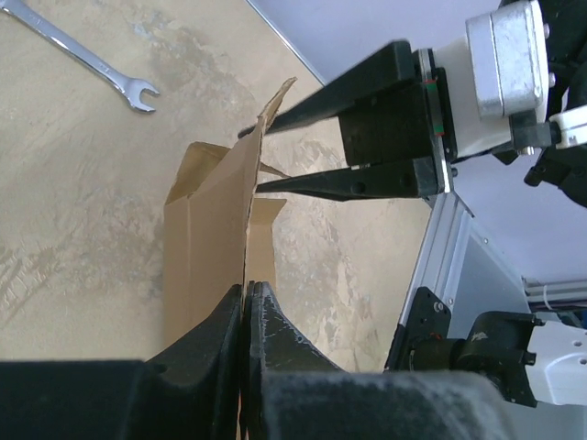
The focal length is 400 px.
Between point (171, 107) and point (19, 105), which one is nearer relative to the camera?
point (19, 105)

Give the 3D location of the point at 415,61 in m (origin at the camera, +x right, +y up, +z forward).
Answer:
(0.065, 0.085, 0.215)

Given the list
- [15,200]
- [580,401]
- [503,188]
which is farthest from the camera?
[503,188]

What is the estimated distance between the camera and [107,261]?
314 millimetres

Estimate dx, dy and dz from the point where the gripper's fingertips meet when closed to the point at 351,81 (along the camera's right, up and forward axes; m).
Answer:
(0.050, 0.107, 0.086)

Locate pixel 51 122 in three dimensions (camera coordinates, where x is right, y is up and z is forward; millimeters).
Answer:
(-199, 80, 313)

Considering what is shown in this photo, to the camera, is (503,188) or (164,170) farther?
(503,188)

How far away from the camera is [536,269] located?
0.723 meters

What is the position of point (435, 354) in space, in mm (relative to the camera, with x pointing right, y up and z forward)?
(163, -156, 462)

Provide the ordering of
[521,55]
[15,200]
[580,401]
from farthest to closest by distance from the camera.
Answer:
[580,401] → [15,200] → [521,55]

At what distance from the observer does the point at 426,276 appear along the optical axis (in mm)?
570

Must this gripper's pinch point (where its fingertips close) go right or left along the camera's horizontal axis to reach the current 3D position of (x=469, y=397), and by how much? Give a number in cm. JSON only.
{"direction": "right", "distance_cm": 3.0}

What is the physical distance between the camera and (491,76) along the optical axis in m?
0.167

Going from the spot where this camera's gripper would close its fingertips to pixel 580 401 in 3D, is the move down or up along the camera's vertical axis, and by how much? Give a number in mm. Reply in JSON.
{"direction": "down", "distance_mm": 134}

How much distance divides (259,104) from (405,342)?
0.344 meters

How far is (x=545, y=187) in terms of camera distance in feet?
1.943

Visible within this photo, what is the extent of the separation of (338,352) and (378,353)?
0.216 feet

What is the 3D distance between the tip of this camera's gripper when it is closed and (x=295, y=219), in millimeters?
304

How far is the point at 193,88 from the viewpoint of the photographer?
40.7 cm

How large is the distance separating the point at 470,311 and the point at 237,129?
0.448m

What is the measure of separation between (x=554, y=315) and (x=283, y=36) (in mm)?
711

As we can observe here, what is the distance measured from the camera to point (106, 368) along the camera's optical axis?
0.032 m

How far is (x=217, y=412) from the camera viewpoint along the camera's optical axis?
0.062 m

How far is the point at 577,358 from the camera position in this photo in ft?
1.172

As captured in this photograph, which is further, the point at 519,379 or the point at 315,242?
the point at 315,242

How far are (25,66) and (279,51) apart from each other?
29.1cm

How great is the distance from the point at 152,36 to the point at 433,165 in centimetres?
32.0
